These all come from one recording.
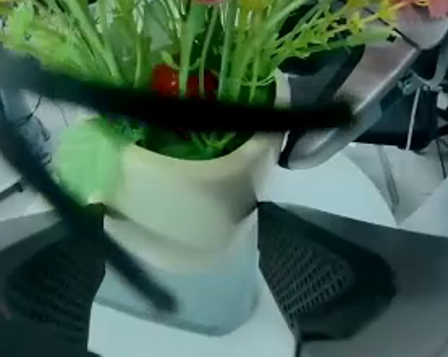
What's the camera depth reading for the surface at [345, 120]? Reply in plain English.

Relative to the camera, the surface at [345, 120] sits at a depth of 111 millimeters.

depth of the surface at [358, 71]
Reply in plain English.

The distance from the camera to the surface at [358, 71] is 105 millimeters.

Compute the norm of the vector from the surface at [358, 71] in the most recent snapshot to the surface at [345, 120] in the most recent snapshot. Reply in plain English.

The segment joining the surface at [358, 71] in the most recent snapshot and the surface at [345, 120] in the most recent snapshot has a length of 24 millimeters.

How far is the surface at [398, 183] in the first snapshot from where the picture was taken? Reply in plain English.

The image puts the surface at [398, 183] in the first snapshot at a depth of 1091 millimeters.

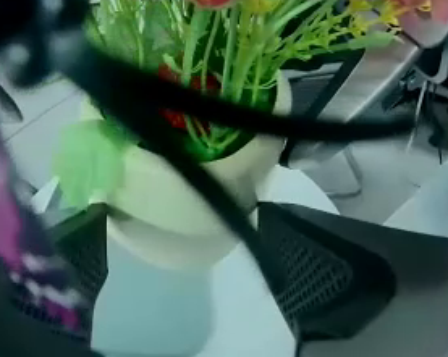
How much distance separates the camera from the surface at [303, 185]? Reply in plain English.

The distance between the camera and the surface at [303, 185] comes out to 359 millimeters.

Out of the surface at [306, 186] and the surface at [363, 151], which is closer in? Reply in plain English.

Of the surface at [306, 186] and the surface at [363, 151], the one in front from the camera's view is the surface at [306, 186].

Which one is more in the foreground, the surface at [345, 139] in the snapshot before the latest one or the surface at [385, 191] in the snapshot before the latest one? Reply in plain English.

Between the surface at [345, 139] in the snapshot before the latest one and the surface at [385, 191] in the snapshot before the latest one, the lens is nearest to the surface at [345, 139] in the snapshot before the latest one.

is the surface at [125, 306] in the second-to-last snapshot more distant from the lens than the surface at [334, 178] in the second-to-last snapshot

nope

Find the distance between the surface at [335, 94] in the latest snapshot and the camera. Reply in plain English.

The depth at the surface at [335, 94] in the latest snapshot is 113 millimeters.

